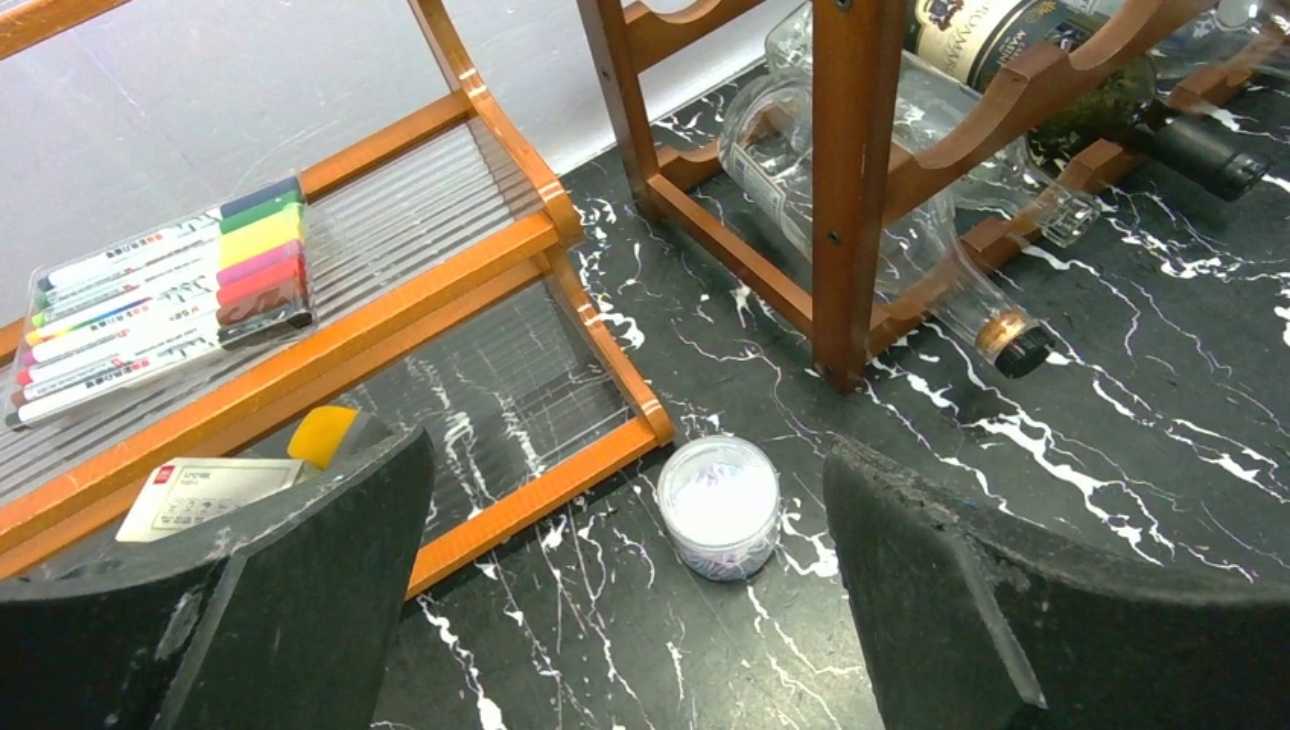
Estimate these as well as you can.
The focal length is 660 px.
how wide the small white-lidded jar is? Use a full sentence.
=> From the image, the width of the small white-lidded jar is estimated at 57 millimeters.
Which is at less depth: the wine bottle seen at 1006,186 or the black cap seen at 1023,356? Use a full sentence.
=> When the wine bottle seen at 1006,186 and the black cap seen at 1023,356 are compared by distance to the camera, the closer is the black cap.
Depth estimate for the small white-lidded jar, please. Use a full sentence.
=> The scene depth at the small white-lidded jar is 323 millimeters.
